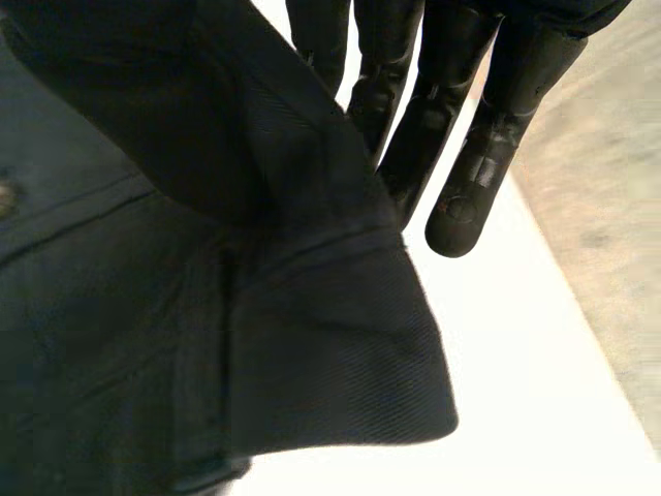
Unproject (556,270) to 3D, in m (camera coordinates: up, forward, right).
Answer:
(-0.039, 0.617, 0.350)

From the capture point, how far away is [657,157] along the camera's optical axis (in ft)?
1.71

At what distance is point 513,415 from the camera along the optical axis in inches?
17.53

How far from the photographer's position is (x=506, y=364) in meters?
0.47

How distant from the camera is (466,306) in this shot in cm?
46.9

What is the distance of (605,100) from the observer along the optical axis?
0.55 metres

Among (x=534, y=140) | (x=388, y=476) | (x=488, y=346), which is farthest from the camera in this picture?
(x=534, y=140)

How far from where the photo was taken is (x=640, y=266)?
547mm

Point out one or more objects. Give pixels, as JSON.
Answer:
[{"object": "shorts", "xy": [208, 311]}]

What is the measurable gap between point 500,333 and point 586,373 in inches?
6.89

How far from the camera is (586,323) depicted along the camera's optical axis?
1.978 ft

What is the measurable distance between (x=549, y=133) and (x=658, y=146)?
135 mm

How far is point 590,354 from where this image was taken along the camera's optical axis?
22.61 inches

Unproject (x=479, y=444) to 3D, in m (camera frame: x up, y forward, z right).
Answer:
(-0.200, 0.404, 0.153)

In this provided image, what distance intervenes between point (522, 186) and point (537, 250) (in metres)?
0.11

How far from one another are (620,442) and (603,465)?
0.06 metres

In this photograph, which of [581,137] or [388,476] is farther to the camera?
[581,137]

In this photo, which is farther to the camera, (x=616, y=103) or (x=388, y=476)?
(x=616, y=103)
